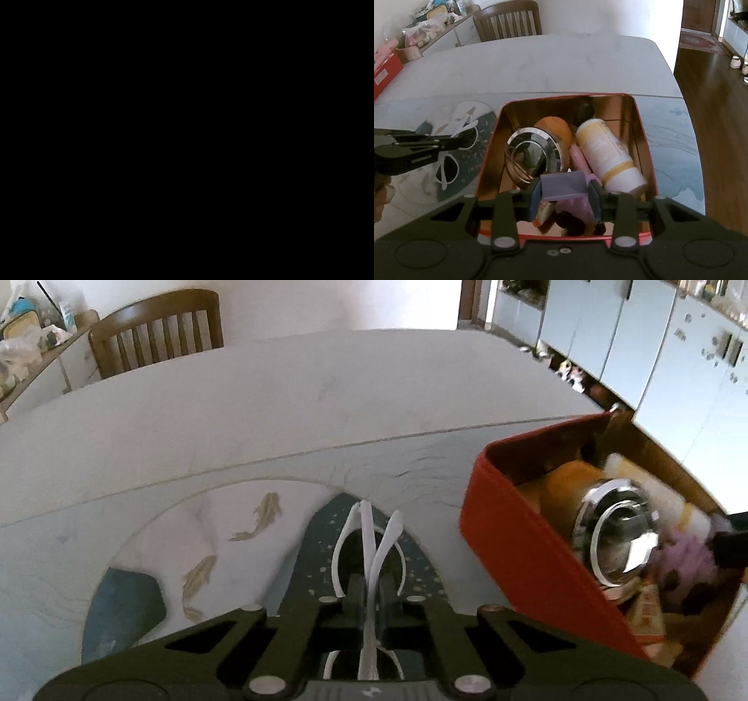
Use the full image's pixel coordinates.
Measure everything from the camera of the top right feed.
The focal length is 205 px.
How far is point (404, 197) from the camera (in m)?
0.26
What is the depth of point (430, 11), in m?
0.82
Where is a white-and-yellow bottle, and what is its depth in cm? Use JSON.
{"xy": [605, 151], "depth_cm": 21.3}
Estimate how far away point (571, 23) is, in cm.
110.7
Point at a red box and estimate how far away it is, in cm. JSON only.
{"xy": [488, 157], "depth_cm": 22.2}
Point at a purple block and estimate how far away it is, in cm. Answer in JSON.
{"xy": [563, 185], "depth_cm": 14.1}
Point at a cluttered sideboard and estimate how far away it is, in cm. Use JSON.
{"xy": [432, 22], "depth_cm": 77.8}
